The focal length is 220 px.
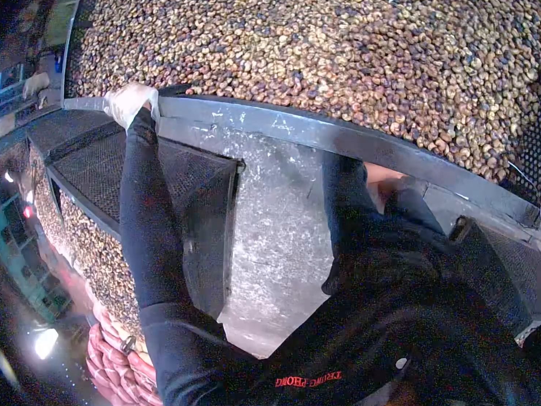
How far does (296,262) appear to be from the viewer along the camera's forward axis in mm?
1720

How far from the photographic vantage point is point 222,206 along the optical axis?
4.256ft

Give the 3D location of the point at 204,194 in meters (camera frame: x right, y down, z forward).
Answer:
(-0.337, -0.042, 1.096)

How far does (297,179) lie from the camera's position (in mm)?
1369

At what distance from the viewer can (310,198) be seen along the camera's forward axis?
141.2cm

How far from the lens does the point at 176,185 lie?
3.205 ft

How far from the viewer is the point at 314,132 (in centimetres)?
29.2

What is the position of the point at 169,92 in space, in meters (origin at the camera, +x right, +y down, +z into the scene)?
(-0.353, -0.360, 0.629)

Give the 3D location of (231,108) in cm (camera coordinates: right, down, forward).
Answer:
(-6.4, -14.3, 31.8)

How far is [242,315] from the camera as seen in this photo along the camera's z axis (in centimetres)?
242.3

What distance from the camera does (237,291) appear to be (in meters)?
2.130

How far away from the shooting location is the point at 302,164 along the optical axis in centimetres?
129.7
